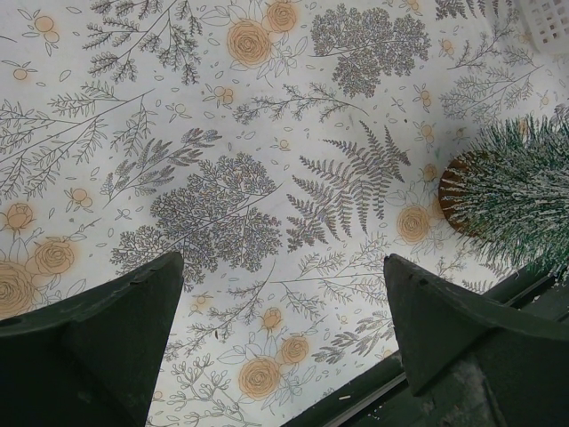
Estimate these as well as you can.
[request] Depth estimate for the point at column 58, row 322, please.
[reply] 2.9 in
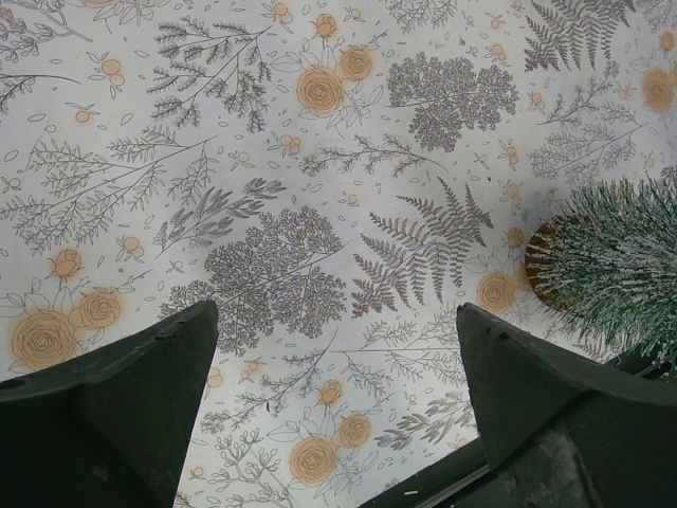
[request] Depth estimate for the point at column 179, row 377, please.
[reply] 4.5 in
